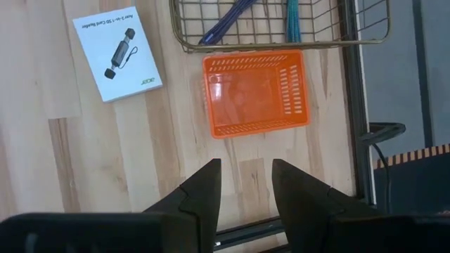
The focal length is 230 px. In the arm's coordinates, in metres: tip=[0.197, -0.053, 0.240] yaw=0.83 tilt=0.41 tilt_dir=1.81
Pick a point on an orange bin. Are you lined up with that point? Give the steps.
Orange bin: at (255, 81)
Where the gripper would land: (194, 134)
Gap right in the image ~ 0.102 m
Gap up in the image ~ 0.089 m
Image right, in the arm's axes = (cos(yaw), sin(yaw)) = (cos(0.83), sin(0.83)) = (0.675, 0.738)
Image up, in the arm's axes = (-sin(yaw), cos(yaw)) = (-0.738, 0.675)
Move = gap right * image right + gap up * image up = 0.102 * (0.675, 0.738) + 0.089 * (-0.738, 0.675) = (0.003, 0.135) m
Target = tip + move = (0.197, -0.053) + (0.003, 0.135) = (0.200, 0.082) m
Distance to move = sqrt(0.003**2 + 0.135**2) = 0.135 m
Lined up (within 0.02 m)? 0.135 >= 0.02, so no
